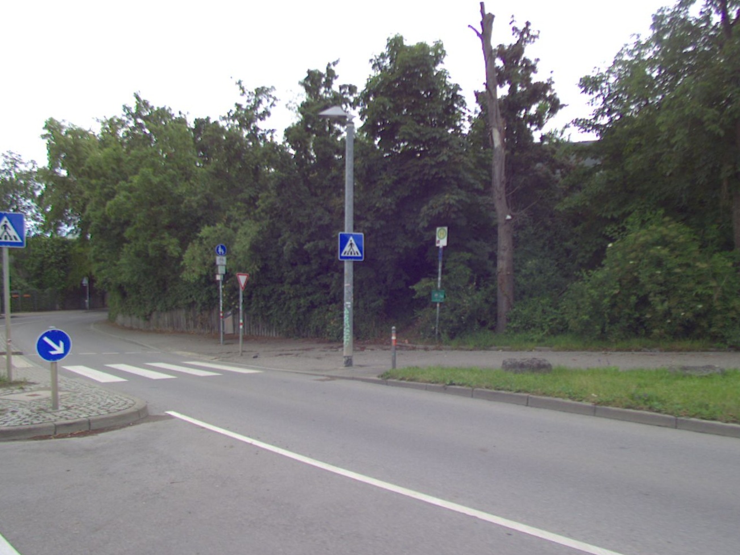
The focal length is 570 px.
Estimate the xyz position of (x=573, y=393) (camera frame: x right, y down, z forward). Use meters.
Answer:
(2.91, 1.62, 8.08)

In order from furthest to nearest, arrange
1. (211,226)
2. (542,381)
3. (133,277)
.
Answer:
(133,277) → (211,226) → (542,381)

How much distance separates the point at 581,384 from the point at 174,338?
21084mm

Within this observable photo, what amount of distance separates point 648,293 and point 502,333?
13.0 feet

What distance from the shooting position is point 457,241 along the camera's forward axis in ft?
58.9

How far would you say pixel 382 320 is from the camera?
19975 mm

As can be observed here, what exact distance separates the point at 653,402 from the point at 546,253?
13000 millimetres

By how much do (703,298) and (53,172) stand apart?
3868cm

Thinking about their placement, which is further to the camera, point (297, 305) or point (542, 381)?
point (297, 305)

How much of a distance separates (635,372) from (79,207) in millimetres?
37291

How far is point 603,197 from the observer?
17.3 metres

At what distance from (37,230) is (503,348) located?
44.3 m

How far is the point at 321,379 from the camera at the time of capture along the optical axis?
1209 cm

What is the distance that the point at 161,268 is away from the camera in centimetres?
2732

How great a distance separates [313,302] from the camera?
815 inches

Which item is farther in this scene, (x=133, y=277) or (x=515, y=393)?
(x=133, y=277)

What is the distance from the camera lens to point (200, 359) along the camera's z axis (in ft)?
59.7

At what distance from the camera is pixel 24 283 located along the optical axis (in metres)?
65.1

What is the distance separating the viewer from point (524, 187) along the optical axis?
67.8 ft

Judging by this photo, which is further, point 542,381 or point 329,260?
point 329,260

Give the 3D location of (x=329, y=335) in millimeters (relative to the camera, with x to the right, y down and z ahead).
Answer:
(-1444, 2042, 20341)

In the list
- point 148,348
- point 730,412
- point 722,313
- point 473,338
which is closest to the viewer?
point 730,412

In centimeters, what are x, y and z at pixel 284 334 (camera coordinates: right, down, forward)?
(-322, 211, 2130)
